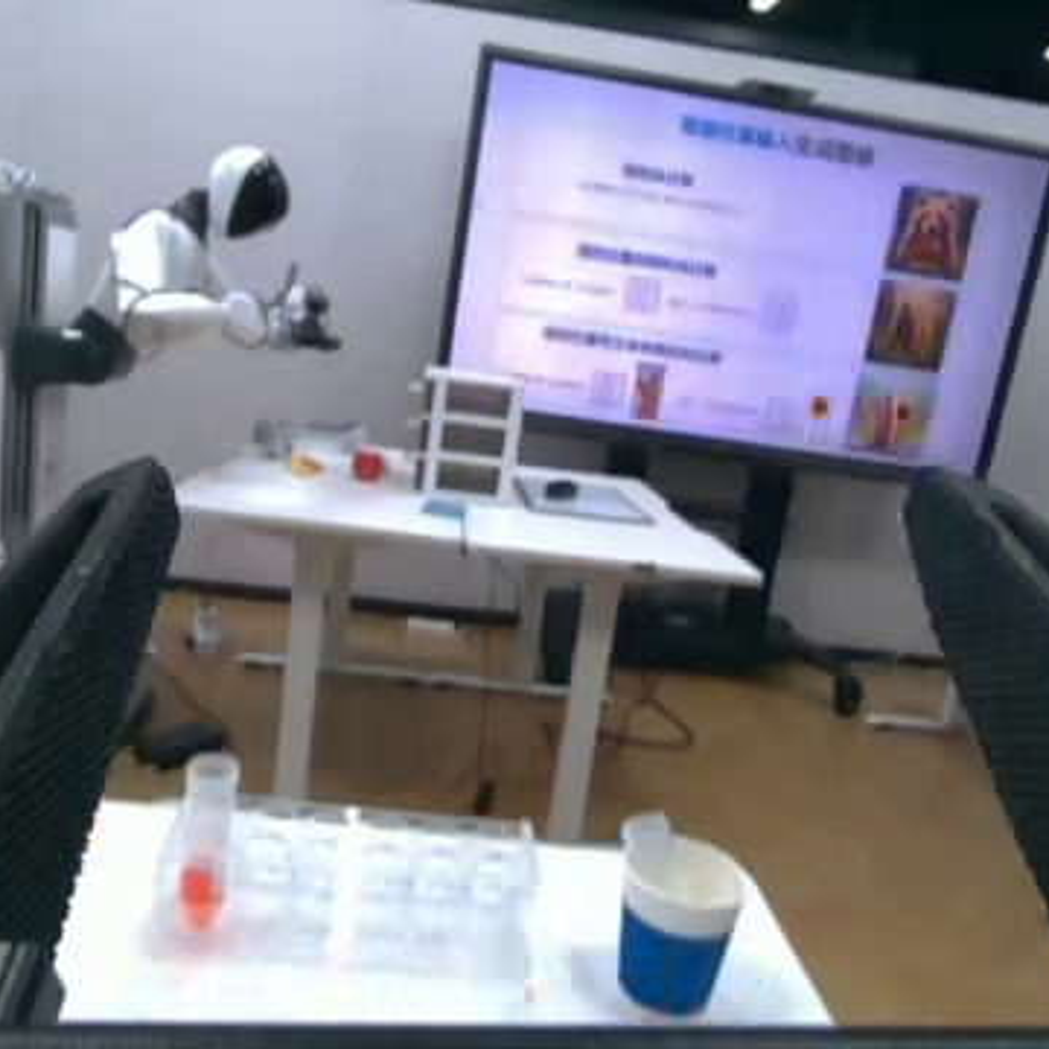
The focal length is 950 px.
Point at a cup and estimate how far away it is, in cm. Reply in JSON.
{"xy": [683, 890], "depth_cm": 60.2}
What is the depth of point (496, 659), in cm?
333.5
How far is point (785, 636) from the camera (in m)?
3.391
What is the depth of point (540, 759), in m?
2.576
